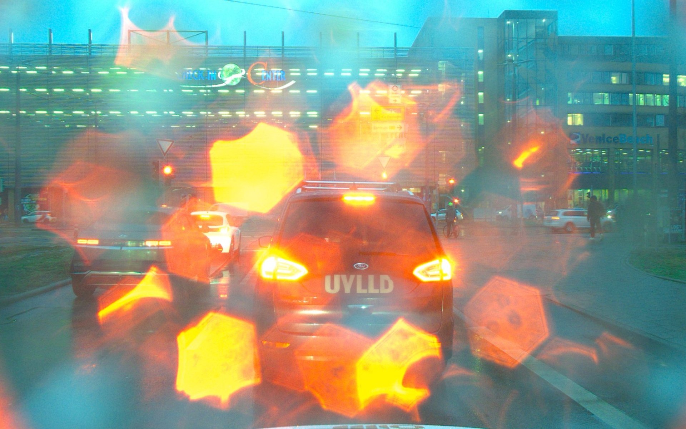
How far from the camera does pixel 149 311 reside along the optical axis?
9.64 metres

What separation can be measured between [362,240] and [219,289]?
1370cm

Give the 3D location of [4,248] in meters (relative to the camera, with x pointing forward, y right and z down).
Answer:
(21.52, -12.85, 1.32)

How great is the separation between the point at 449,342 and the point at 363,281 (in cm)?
87

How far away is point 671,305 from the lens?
8.63 meters

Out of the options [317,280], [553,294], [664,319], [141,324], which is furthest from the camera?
[553,294]

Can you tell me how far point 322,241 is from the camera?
15.4 feet

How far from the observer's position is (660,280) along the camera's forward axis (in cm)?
1104

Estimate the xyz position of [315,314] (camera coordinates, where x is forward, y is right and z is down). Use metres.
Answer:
(4.64, -0.26, 0.79)

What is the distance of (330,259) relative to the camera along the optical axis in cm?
468

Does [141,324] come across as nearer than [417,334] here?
No

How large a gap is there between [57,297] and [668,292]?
10361 mm

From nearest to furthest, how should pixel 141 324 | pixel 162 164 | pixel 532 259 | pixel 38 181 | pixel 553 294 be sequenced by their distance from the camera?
pixel 141 324 < pixel 553 294 < pixel 532 259 < pixel 162 164 < pixel 38 181

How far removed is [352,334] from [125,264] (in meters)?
6.24

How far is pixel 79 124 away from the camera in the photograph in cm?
7979

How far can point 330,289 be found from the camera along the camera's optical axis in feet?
15.3

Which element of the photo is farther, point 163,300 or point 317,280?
point 163,300

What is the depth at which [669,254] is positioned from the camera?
16.2m

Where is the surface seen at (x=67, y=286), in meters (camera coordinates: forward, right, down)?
(11.33, -5.52, 1.42)

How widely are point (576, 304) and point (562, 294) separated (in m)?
0.92

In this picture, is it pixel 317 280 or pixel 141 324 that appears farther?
pixel 141 324

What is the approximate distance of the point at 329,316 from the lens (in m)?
4.62

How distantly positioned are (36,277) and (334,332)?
389 inches
